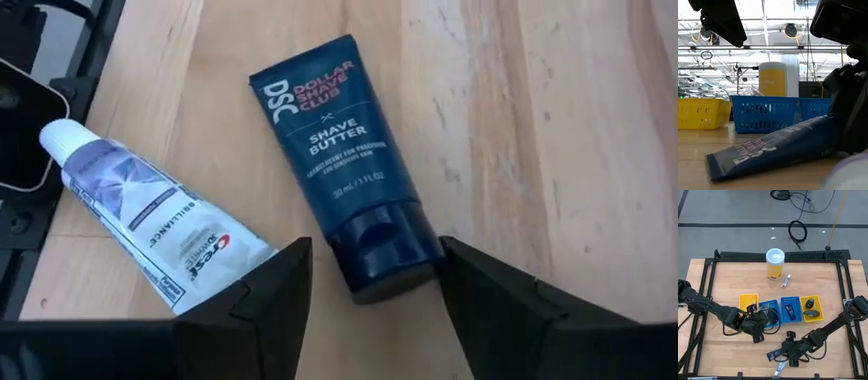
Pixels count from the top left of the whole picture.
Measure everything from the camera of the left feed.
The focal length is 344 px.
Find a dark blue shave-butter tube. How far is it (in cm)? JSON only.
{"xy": [339, 148], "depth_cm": 10.1}
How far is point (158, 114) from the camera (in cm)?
14.4
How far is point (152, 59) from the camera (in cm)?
15.5
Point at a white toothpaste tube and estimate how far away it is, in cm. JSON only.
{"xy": [158, 229], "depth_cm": 11.1}
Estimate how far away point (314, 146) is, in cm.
10.3
